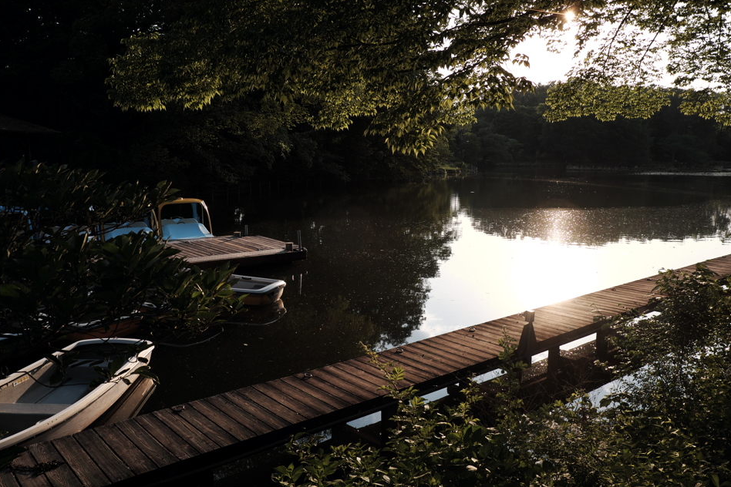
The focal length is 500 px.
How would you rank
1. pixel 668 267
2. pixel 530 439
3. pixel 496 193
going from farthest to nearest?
pixel 496 193
pixel 668 267
pixel 530 439

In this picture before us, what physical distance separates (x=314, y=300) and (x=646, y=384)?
10229mm

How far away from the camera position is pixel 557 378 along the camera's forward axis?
31.7 ft

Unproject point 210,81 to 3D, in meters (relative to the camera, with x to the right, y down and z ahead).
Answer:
(-2.71, -2.84, 8.82)

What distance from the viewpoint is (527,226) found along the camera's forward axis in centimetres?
2837

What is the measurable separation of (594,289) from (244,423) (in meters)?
12.4

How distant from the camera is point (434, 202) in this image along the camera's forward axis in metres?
40.4

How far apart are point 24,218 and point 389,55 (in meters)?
5.49

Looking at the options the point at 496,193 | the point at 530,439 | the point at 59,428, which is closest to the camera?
the point at 530,439

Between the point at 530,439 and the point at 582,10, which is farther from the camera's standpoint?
the point at 582,10

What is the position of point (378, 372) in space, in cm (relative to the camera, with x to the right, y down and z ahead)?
(20, 193, 756)

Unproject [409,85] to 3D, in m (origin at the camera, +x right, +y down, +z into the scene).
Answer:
(0.68, -2.46, 7.83)

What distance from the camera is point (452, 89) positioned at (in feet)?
25.0

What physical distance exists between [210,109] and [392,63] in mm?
23988

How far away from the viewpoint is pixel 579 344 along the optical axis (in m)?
11.4

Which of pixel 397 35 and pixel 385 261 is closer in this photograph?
pixel 397 35

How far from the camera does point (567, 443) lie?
3620 millimetres

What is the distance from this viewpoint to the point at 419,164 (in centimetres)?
5961

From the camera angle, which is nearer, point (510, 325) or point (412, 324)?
point (510, 325)

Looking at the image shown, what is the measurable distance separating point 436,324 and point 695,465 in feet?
30.8

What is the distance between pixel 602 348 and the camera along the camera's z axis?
10292mm

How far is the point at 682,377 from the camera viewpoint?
4818 mm

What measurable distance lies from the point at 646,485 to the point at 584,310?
8040 millimetres
